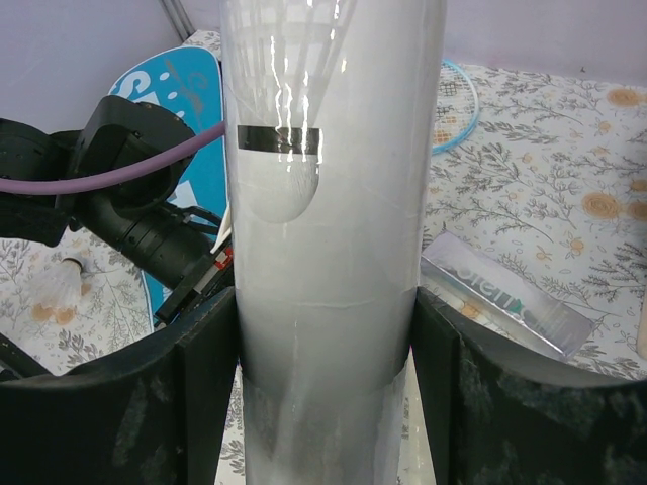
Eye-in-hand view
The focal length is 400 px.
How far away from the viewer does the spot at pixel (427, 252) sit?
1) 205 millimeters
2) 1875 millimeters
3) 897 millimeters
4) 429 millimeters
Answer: 4
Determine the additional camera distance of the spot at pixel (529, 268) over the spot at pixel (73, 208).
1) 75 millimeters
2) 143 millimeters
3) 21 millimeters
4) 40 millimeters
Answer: 2
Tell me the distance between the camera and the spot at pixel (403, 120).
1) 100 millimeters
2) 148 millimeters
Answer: 1
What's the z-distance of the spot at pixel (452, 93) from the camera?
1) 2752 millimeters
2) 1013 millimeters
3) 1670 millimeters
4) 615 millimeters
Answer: 4
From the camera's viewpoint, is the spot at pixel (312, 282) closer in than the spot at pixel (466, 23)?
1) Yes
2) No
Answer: 1
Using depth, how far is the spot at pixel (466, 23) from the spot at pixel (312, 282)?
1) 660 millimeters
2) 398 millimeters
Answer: 1
